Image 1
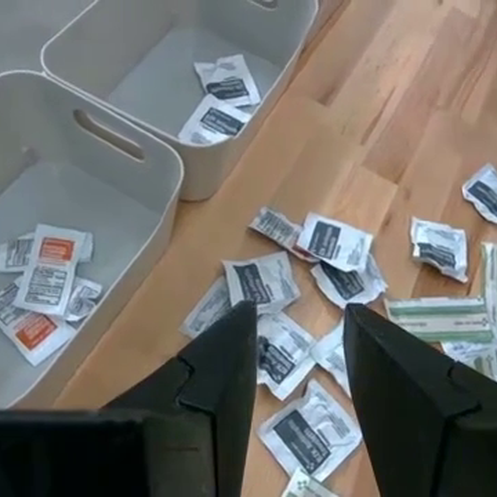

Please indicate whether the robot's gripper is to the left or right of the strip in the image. left
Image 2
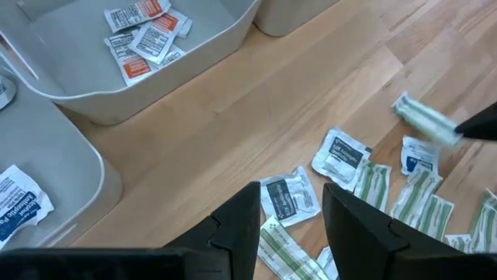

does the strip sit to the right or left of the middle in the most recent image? right
